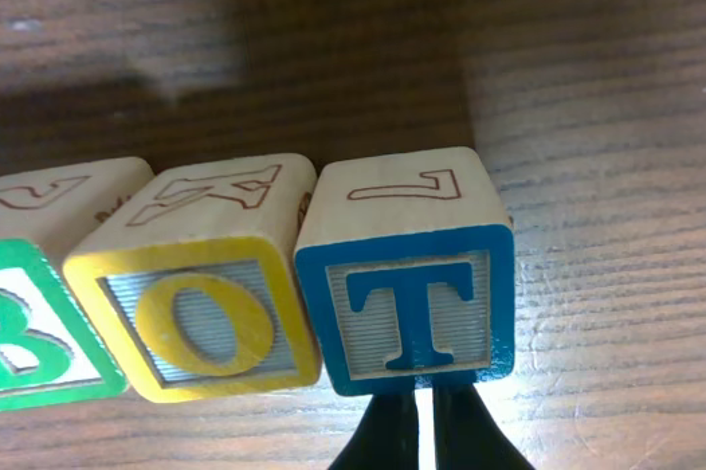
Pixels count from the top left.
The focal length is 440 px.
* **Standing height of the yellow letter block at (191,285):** 31 millimeters
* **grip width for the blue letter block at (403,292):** 30 millimeters
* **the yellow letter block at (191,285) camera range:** 60 millimeters
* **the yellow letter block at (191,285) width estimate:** 30 millimeters
